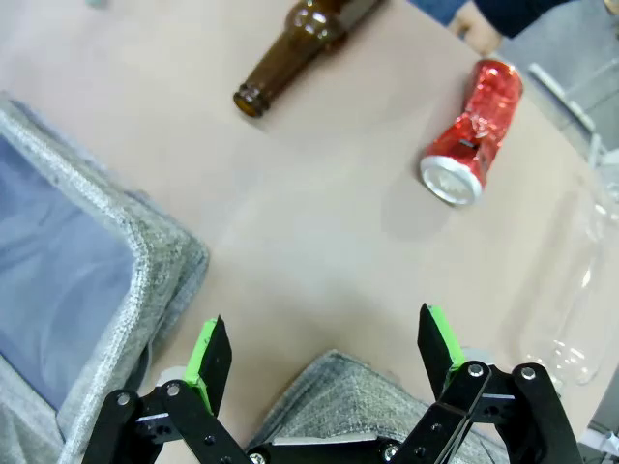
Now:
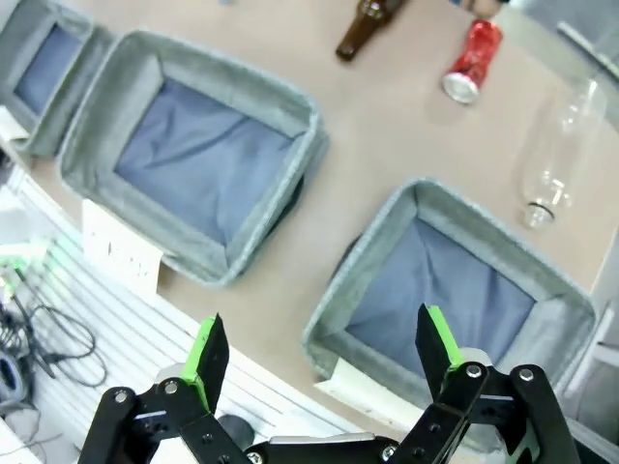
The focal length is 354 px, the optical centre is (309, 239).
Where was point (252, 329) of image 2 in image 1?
out of view
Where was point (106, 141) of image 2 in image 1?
out of view
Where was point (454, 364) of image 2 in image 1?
on the gripper
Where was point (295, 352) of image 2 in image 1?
out of view
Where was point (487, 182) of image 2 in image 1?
[471, 336]
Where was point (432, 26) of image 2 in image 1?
[412, 61]
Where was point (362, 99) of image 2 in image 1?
[274, 186]
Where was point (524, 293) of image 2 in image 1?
out of view
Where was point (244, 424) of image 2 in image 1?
out of view
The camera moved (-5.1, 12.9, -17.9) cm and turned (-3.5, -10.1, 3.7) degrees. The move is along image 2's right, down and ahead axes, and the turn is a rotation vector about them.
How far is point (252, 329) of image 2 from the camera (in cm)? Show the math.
In image 1: out of view, so can't triangulate
Estimated depth ~ 42.6 cm
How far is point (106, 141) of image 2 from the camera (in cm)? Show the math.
In image 1: out of view, so can't triangulate
Estimated depth ~ 42.7 cm
